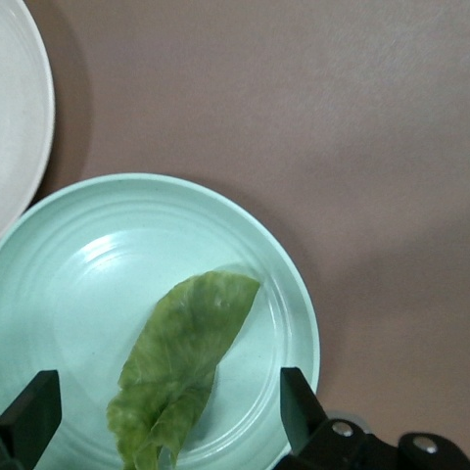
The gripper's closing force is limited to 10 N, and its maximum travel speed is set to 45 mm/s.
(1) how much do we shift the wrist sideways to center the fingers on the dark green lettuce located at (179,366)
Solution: Compared with the fingertips, the dark green lettuce located at (179,366) sits off to the side by 2 millimeters right.
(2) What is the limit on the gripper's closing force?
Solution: The gripper's closing force is limited to 10 N.
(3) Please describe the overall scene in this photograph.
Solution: A pale mint-green plate holding a single green leaf rests on a plain brownish surface. Part of a white, round-edged dish is visible nearby, and the black fingers of a gripper extend into view from the bottom of the picture.
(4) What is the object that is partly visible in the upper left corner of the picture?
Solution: It is a white plate or similar round dish, cut off by the edge of the picture.
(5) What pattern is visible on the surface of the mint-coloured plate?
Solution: The plate has concentric circular ridges near its rim.
